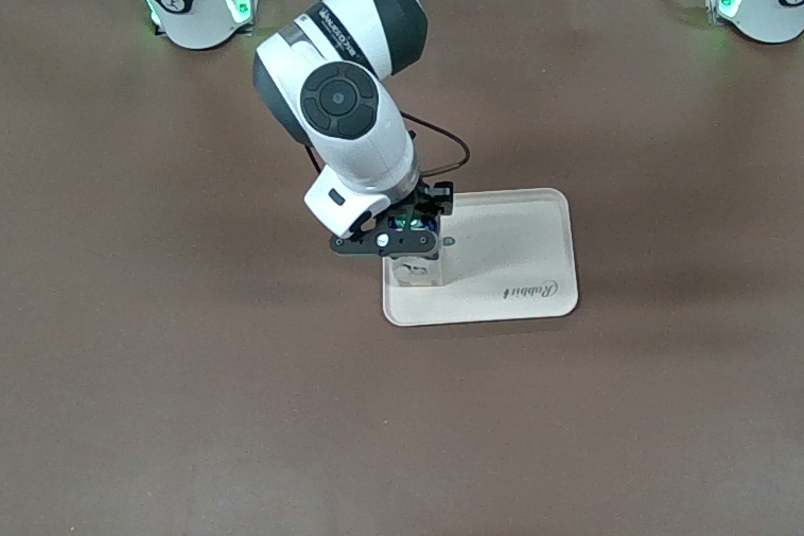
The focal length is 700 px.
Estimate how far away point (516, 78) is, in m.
1.237
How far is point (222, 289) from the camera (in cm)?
112.1
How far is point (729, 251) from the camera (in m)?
1.122
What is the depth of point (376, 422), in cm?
104.5
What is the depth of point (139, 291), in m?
1.126
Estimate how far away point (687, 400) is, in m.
1.042
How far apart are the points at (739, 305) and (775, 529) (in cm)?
32.6
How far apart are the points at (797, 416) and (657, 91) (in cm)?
58.7
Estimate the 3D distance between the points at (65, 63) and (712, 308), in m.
1.223
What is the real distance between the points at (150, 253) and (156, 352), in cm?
16.9
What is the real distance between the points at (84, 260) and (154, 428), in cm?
31.4
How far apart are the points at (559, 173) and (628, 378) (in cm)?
35.9
